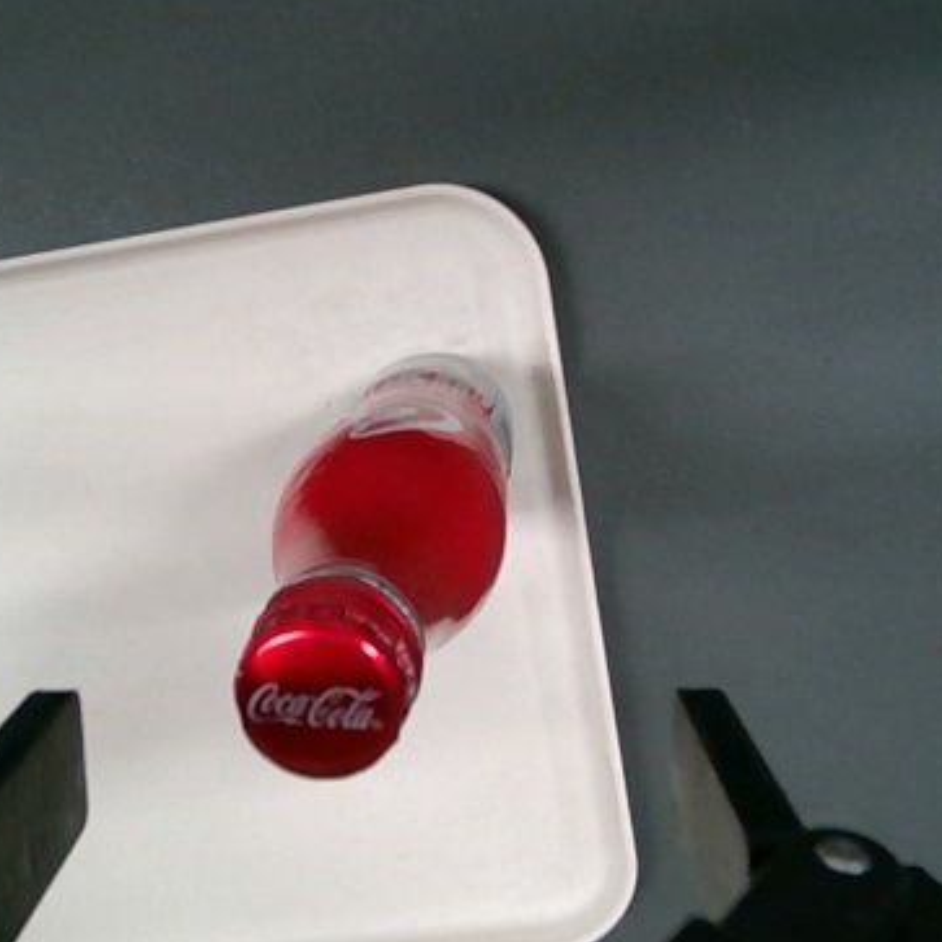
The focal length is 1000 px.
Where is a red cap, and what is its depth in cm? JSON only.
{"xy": [333, 652], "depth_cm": 16.6}
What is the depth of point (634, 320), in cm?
32.5
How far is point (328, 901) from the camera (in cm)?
36.0
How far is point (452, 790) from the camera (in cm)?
35.0
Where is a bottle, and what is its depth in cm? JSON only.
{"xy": [393, 515], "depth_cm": 21.2}
